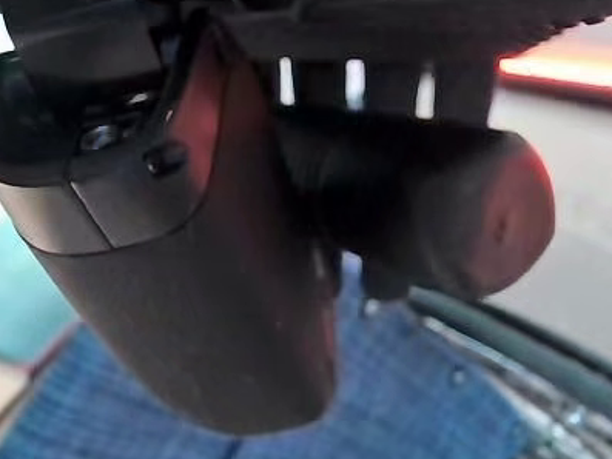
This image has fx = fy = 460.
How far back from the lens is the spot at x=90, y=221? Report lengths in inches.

2.5 inches

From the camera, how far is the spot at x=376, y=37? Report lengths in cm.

7.0 centimeters

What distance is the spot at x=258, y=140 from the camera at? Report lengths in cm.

7.3 centimeters

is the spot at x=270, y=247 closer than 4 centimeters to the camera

nope

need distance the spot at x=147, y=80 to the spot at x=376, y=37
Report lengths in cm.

3.4 centimeters

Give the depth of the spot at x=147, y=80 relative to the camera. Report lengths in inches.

2.5 inches

